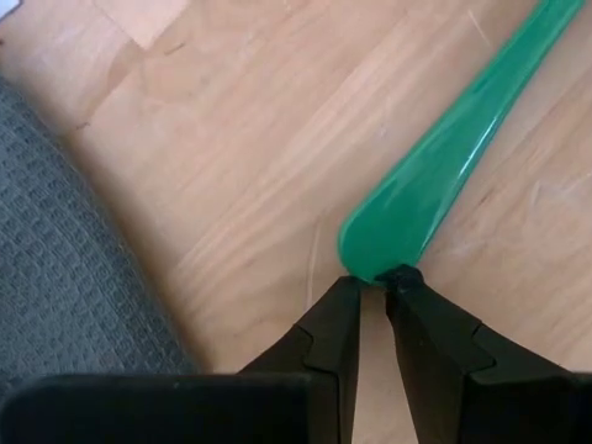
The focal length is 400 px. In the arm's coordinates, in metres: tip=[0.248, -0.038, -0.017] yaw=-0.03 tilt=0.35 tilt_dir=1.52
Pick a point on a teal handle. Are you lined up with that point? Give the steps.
Teal handle: at (390, 227)
Spot straight below the gripper: (371, 295)
Error right in the image ≈ 0.005 m
Error up in the image ≈ 0.018 m
Image right, in the arm's axes = (cos(yaw), sin(yaw)) = (cos(-0.03), sin(-0.03)) = (1.000, -0.030)
Image up, in the arm's axes = (-sin(yaw), cos(yaw)) = (0.030, 1.000)
Move = error right × image right + error up × image up = 0.005 × (1.000, -0.030) + 0.018 × (0.030, 1.000) = (0.006, 0.018) m
New position = tip + move = (0.248, -0.038) + (0.006, 0.018) = (0.254, -0.020) m
Distance to move = √(0.006² + 0.018²) = 0.019 m
Lined up (within 0.02 m)? 0.019 < 0.02, so yes
